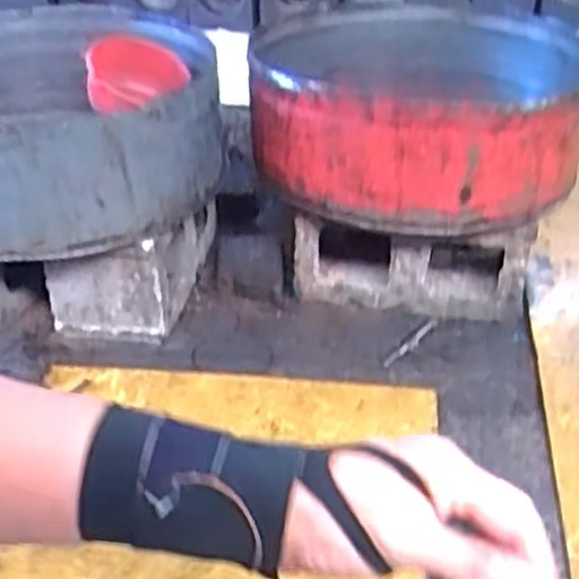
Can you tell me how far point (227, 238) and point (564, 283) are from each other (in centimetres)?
59.9

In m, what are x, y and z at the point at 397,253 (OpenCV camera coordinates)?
(0.172, -0.056, 1.342)

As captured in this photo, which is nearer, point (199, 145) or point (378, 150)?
point (378, 150)

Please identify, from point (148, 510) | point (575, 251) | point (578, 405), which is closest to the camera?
point (148, 510)

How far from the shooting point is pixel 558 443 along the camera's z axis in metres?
1.10

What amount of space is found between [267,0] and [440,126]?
177.1cm

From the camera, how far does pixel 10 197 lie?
3.825ft

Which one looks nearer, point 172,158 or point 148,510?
point 148,510

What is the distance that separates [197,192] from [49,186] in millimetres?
251

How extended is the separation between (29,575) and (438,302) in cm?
73.0

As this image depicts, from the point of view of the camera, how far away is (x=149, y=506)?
31.6 cm

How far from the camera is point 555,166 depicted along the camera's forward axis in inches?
48.00

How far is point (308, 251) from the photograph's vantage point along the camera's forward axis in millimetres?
1379

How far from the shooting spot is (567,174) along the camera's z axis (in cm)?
125.7

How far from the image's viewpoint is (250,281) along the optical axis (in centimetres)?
141.5

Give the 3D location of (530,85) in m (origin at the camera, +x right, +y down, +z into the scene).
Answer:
(0.442, -0.372, 1.551)

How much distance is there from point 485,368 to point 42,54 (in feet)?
3.20

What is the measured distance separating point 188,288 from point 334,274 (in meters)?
0.25

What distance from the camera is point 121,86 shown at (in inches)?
61.12

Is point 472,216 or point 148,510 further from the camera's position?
point 472,216

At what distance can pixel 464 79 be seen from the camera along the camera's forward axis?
5.207 feet

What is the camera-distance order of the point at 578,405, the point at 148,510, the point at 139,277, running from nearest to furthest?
1. the point at 148,510
2. the point at 578,405
3. the point at 139,277

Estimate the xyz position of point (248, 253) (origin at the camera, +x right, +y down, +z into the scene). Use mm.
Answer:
(-71, -61, 1467)
